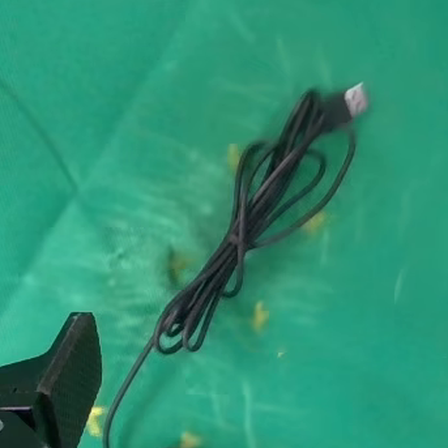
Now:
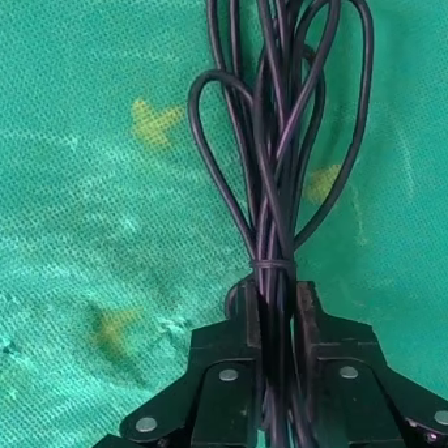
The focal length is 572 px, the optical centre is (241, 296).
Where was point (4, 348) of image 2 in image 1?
[119, 254]
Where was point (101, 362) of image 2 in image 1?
[166, 279]
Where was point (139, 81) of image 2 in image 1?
[236, 135]
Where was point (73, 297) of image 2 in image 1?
[163, 238]
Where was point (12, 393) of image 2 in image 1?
[111, 282]
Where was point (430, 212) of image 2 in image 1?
[364, 257]
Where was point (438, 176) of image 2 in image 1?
[373, 238]
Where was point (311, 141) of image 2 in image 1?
[314, 196]
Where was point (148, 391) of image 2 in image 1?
hidden
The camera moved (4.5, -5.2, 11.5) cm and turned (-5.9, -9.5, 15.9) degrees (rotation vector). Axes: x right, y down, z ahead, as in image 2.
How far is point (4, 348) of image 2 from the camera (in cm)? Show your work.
Match in image 1: (119, 254)
Lens distortion: small
Corrected for the turn = (119, 254) rotated by (5.9, 9.5, -15.9) degrees = (199, 218)
Disparity in x = 199 − 4 = 195 px
Pixels from centre = 199 − 241 = -42 px
Depth = (focal length × move right − pixels from centre × move ahead) ÷ disparity = (572 × 4.5 − (-42) × 11.5) ÷ 195 = (2574 − (-483)) ÷ 195 = 3057 ÷ 195 = 15.7 cm
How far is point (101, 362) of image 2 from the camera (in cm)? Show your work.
Match in image 1: (166, 279)
Lens distortion: small
Corrected for the turn = (166, 279) rotated by (5.9, 9.5, -15.9) degrees = (250, 229)
Disparity in x = 250 − 101 = 149 px
Pixels from centre = 250 − 241 = 9 px
Depth = (focal length × move right − pixels from centre × move ahead) ÷ disparity = (572 × 4.5 − 9 × 11.5) ÷ 149 = (2574 − 103.5) ÷ 149 = 2470.5 ÷ 149 = 16.6 cm
